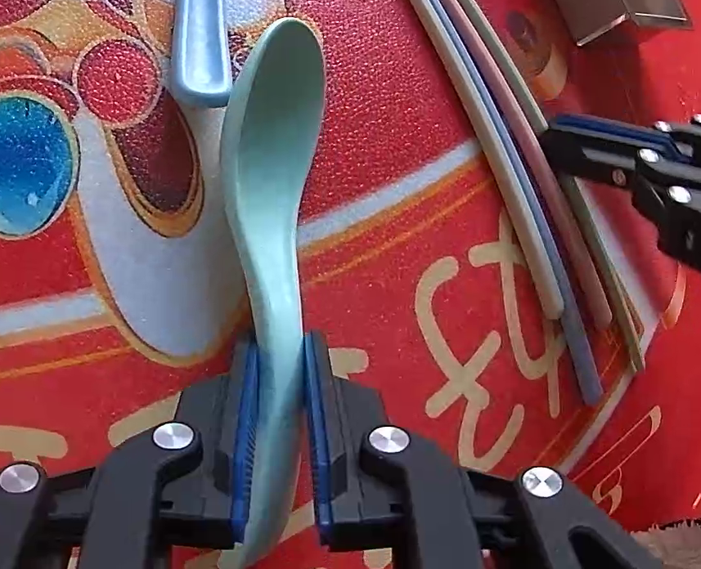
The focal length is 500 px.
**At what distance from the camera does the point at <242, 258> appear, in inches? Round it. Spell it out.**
five inches

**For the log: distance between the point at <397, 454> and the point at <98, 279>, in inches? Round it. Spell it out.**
three inches

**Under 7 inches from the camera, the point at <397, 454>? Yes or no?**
yes

